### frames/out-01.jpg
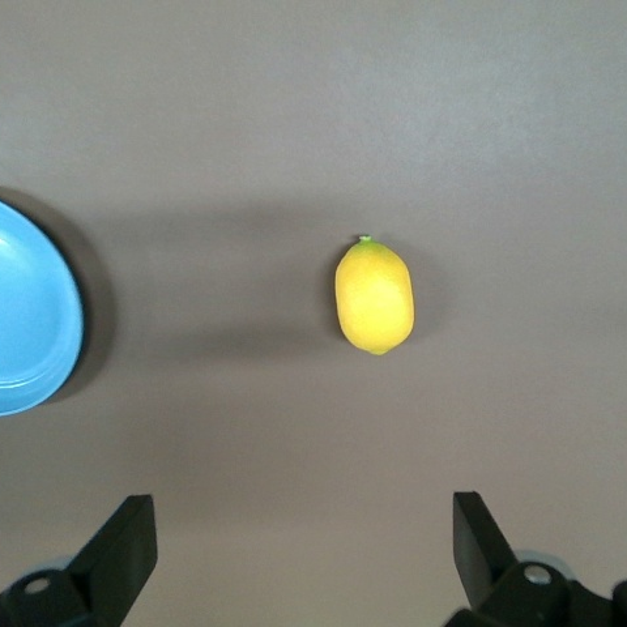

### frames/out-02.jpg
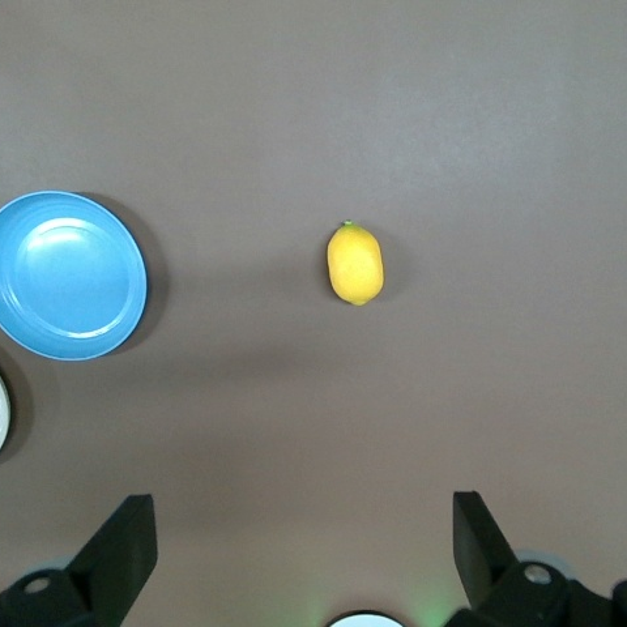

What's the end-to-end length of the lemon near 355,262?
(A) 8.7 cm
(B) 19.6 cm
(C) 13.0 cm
(A)

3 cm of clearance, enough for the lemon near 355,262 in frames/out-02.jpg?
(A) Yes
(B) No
(B)

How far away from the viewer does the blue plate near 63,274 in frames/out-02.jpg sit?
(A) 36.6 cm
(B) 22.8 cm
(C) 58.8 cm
(C)

